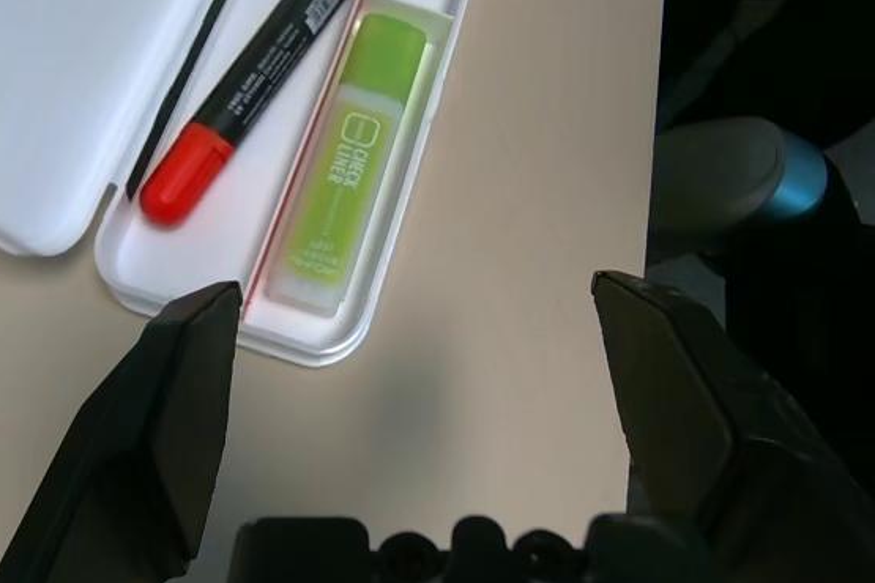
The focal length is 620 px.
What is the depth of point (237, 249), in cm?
20.2
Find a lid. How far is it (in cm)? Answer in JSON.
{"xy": [387, 54], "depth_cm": 23.0}
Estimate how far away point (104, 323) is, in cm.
18.7
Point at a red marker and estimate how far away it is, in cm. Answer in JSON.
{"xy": [235, 104], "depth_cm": 20.6}
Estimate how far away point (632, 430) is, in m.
0.106
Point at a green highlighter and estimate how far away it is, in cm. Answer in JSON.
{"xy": [323, 241], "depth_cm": 20.1}
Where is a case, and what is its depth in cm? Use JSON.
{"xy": [49, 37], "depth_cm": 17.0}
